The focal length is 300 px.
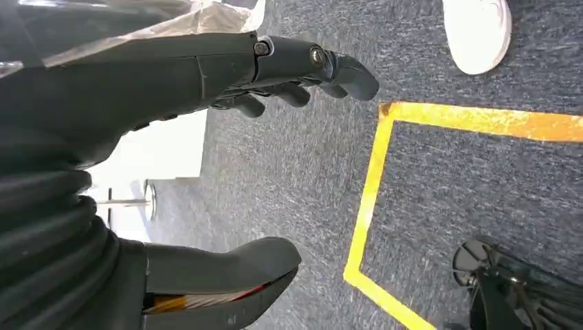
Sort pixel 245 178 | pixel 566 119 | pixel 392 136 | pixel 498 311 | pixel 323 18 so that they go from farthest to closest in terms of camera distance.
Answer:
1. pixel 245 178
2. pixel 323 18
3. pixel 392 136
4. pixel 566 119
5. pixel 498 311

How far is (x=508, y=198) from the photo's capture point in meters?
0.566

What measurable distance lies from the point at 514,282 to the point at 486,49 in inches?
17.49

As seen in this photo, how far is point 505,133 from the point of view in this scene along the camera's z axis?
57.8 cm

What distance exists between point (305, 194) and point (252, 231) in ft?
1.393

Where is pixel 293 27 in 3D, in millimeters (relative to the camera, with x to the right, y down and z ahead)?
(-14, -573, 1204)

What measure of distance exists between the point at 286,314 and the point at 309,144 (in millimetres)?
655

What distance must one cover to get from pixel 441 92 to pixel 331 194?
45.0 cm

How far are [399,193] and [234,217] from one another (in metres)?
0.977

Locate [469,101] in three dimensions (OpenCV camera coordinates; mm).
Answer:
(377, -143, 638)

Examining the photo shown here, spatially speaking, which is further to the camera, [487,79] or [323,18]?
[323,18]

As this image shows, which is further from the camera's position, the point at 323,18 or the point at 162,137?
the point at 162,137

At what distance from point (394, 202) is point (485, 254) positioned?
0.244 m

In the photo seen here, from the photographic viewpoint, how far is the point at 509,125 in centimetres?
57.5

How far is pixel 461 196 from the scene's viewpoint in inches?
25.11

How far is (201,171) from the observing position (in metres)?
1.914

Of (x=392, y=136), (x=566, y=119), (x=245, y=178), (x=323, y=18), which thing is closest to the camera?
(x=566, y=119)

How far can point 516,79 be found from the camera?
0.569 meters

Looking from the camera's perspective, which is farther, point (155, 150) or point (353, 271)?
point (155, 150)

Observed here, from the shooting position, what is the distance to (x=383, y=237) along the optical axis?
2.616 feet

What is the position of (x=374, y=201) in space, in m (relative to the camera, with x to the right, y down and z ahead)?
(0.219, 0.099, 0.830)

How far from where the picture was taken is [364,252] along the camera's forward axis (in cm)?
84.8

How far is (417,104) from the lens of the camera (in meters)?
0.738
